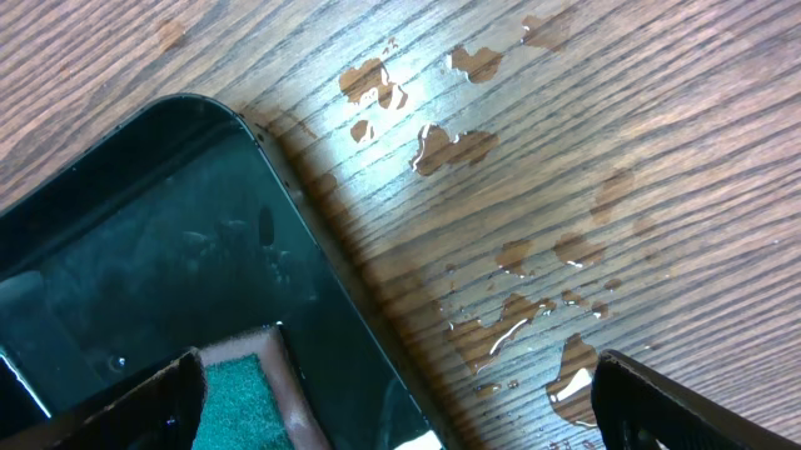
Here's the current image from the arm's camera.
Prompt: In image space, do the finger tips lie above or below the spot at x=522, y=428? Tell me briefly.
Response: The finger tips appear above the spot at x=522, y=428 in the image.

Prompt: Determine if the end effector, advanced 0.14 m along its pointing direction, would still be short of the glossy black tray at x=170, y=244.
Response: no

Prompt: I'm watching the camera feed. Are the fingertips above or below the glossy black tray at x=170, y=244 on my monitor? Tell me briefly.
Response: The fingertips appear below the glossy black tray at x=170, y=244 in the photo.

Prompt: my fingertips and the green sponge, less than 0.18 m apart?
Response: yes

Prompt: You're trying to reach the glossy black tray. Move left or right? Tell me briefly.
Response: Left!

